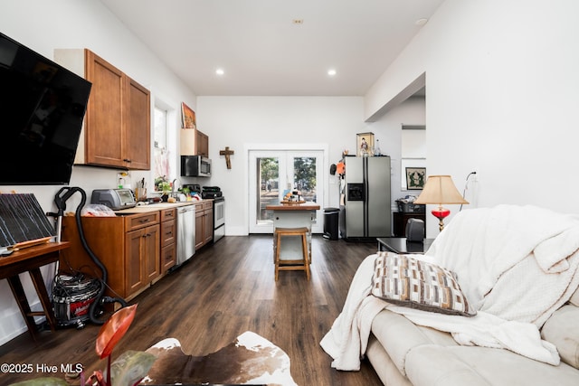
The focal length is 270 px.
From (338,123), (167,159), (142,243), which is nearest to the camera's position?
(142,243)

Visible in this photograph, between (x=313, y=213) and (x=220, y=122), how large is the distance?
3.84 m

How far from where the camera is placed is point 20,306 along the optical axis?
2018 mm

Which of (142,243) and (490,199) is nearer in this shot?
(490,199)

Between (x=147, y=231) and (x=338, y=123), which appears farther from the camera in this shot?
(x=338, y=123)

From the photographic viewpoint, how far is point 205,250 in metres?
4.92

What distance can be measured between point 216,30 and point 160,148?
218 cm

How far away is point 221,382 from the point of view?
5.18 feet

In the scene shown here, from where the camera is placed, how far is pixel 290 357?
1818mm

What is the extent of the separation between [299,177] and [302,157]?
48 cm

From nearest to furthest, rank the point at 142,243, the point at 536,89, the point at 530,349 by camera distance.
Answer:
the point at 530,349 < the point at 536,89 < the point at 142,243

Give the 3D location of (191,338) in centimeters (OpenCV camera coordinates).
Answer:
(-76, 113, 206)

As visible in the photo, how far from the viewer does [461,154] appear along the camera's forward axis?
2787 mm

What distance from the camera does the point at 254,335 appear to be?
6.84 feet

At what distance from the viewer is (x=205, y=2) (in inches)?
121

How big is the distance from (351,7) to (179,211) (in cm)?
344

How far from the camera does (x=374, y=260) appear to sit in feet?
6.30

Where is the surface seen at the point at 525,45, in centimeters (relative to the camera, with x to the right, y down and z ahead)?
(178, -111, 201)

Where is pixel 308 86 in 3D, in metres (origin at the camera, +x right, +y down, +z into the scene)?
(0.40, -2.28, 5.70)

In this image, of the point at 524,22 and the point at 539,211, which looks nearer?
the point at 539,211

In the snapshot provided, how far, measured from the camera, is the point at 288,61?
456 cm

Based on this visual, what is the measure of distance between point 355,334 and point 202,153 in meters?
4.97

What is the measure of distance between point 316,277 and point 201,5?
3.60m
